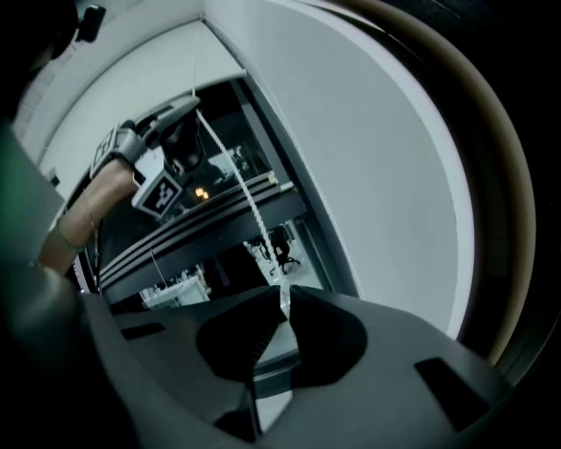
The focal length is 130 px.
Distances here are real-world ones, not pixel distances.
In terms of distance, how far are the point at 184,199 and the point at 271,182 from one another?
9.35 inches

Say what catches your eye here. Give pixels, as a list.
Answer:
- chain (251, 202)

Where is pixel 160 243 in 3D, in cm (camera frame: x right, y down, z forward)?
(-32.2, 5.7, 28.1)

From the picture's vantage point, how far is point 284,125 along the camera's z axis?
0.956 ft

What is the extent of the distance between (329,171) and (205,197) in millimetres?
300

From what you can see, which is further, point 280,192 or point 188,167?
point 280,192

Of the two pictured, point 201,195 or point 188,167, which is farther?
point 201,195

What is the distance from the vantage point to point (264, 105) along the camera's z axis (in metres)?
0.288

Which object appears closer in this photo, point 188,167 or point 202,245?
point 188,167

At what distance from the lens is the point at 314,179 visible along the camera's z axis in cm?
29.7

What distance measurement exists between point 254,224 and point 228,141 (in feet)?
0.797

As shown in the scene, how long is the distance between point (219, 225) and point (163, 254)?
19.0 centimetres

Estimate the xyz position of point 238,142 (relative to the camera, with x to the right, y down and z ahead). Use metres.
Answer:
(-0.116, -0.219, 0.323)

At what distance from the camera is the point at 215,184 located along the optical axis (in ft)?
1.041

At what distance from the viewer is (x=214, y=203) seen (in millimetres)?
306

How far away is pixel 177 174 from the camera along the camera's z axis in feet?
0.529

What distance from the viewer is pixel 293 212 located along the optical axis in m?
0.339

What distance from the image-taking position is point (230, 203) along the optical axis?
308 millimetres
